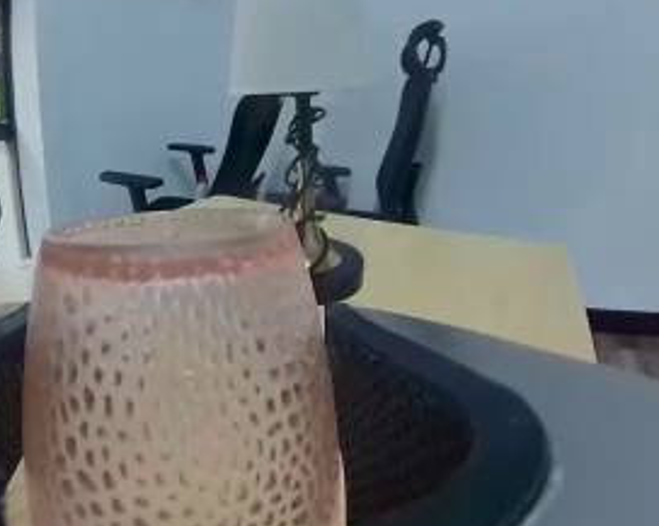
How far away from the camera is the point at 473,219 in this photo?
59.18 inches

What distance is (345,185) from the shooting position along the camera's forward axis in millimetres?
1632

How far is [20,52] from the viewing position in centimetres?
87.0

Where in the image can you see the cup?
(182, 444)

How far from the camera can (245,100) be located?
3.242 ft

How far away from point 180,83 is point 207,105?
0.737 ft

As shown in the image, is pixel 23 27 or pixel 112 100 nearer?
pixel 23 27

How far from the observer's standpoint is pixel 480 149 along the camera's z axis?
1387 mm

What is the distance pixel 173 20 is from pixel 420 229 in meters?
1.610

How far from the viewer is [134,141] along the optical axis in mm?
1415

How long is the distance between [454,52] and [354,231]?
1.077 m

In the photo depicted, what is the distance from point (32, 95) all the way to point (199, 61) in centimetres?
94.9

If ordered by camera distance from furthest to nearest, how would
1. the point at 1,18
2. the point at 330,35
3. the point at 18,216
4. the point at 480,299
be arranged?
the point at 18,216
the point at 1,18
the point at 480,299
the point at 330,35

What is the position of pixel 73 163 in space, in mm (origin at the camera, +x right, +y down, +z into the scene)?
(-998, -345, 1182)

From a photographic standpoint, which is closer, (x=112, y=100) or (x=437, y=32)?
(x=437, y=32)

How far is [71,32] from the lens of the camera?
96.6 centimetres

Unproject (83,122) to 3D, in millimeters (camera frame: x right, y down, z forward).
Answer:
(-960, -519, 1155)

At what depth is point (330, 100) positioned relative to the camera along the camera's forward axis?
59.31 inches
